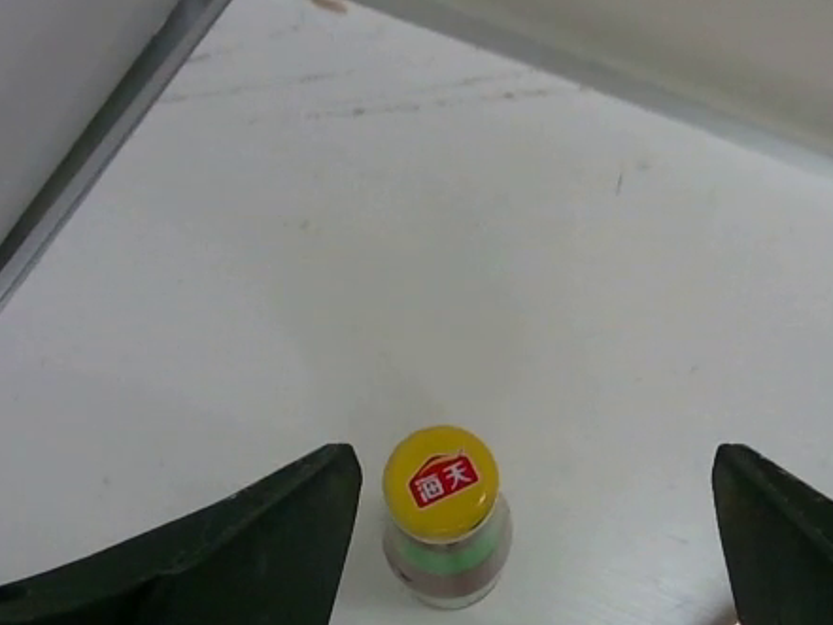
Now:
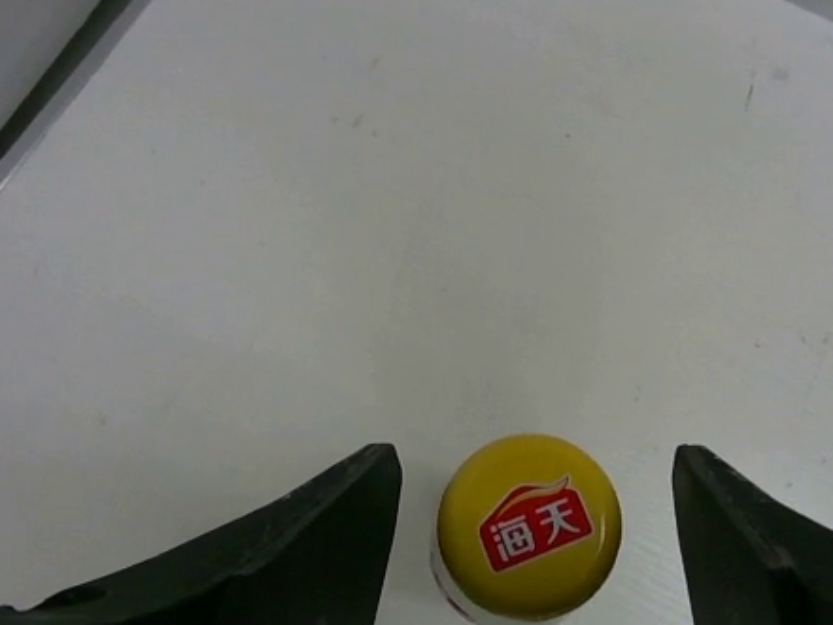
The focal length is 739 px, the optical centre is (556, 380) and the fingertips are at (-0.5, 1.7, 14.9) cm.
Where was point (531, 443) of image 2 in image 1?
[439, 431]
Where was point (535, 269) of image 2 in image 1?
[456, 331]
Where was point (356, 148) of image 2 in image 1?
[302, 244]
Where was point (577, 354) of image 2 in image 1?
[495, 395]
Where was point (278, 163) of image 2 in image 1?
[238, 262]
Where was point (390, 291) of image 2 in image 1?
[337, 358]
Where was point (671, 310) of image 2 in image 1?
[568, 354]
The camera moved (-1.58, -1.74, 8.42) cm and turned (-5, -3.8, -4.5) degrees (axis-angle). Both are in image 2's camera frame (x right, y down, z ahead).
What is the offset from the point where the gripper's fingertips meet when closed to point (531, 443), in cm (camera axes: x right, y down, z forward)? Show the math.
Match in image 1: (439, 431)
Lens distortion: small
With the camera's turn undone = (439, 431) rotated by (5, 3.8, 4.5) degrees = (488, 359)
Parallax in y = 359 − 443 = -84 px
Pixels from centre = 359 − 380 = -21 px
Depth = (focal length × move down − pixels from centre × move ahead) ÷ parallax = (739 × (-1.74) − (-21) × 8.42) ÷ (-84) = (-1285.86 − (-176.82)) ÷ (-84) = -1109.04 ÷ (-84) = 13.2 cm
Right of the camera = (x − centre x) × depth ÷ focal length = (531 − 556) × 13.2 ÷ 739 = -0.4 cm
Down from the camera = (y − centre y) × depth ÷ focal length = (443 − 380) × 13.2 ÷ 739 = 1.1 cm
Offset = (right, down, depth) − fingertips = (-0.4, 1.1, 13.2) − (-0.5, 1.7, 14.9) = (0.1, -0.6, -1.7) cm
Is that point where the fingertips would close? maybe
